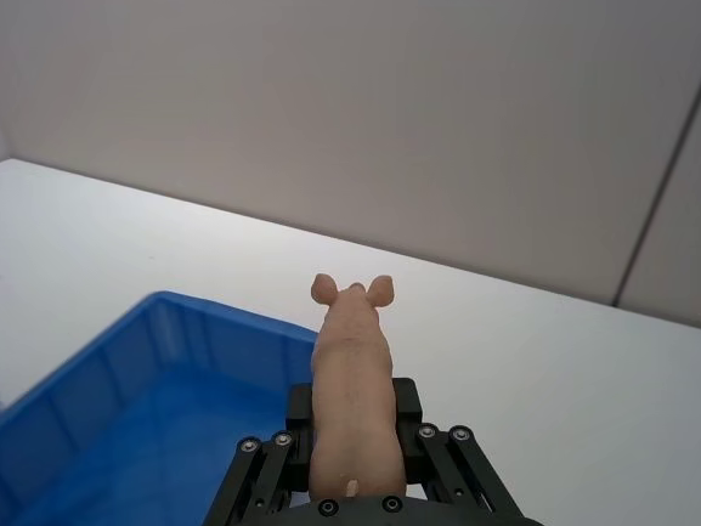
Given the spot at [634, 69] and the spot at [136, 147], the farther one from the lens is the spot at [136, 147].
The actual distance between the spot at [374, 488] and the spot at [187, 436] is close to 26.4cm.
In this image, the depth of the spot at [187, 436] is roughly 35.2cm.
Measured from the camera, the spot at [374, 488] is 13.2cm away.
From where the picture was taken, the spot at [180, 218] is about 66.5cm away.
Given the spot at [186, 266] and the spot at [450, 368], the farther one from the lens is the spot at [186, 266].
